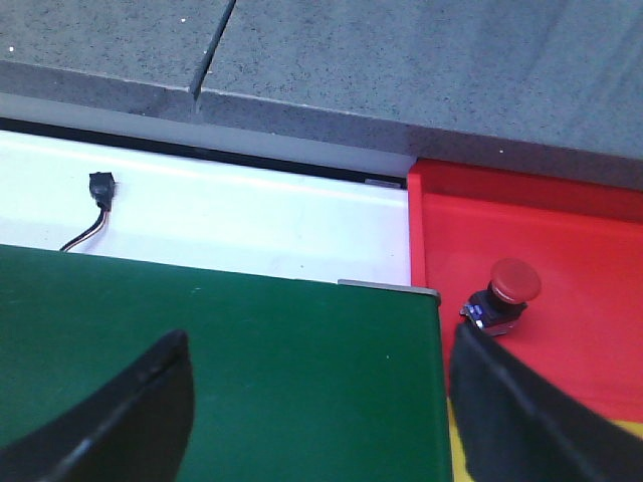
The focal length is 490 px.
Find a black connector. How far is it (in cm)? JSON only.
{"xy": [101, 181], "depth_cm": 47.1}
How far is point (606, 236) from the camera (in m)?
0.515
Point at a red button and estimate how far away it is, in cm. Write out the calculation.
Position in the image: (514, 278)
Opposite edges: (516, 259), (516, 303)
Size in the image = 303 - 259 = 44 px
Physical size ≈ 3.5 cm
Depth = focal length * physical size / size in the image = 490 * 3.5 / 44 = 39.0 cm
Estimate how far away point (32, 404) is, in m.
0.293
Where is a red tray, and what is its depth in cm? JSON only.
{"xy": [474, 216], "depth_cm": 51.4}
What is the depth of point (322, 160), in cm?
52.2
